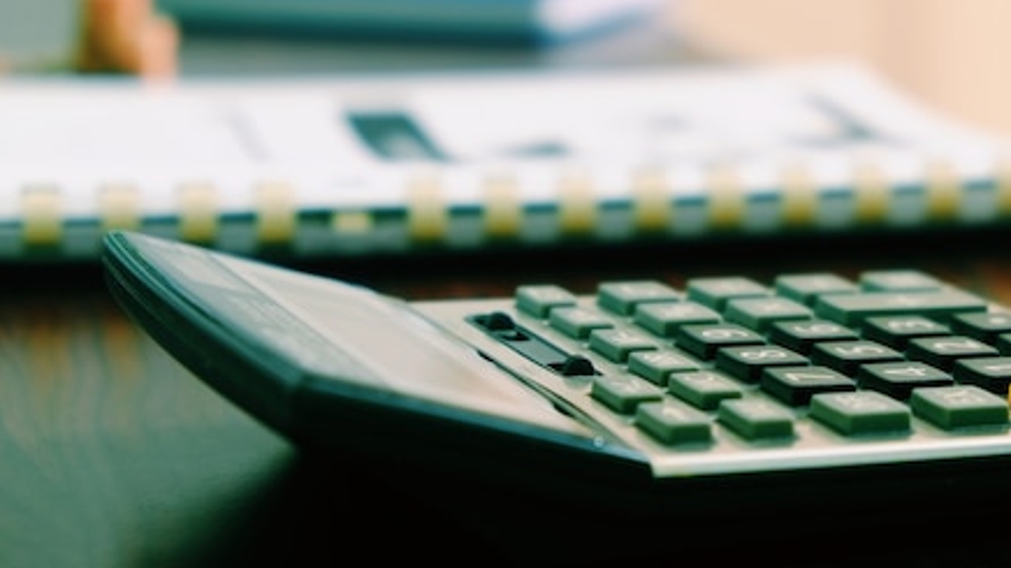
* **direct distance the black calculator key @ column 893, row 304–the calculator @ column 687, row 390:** 77 mm
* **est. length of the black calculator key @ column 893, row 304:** 30 mm
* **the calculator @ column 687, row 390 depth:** 472 mm
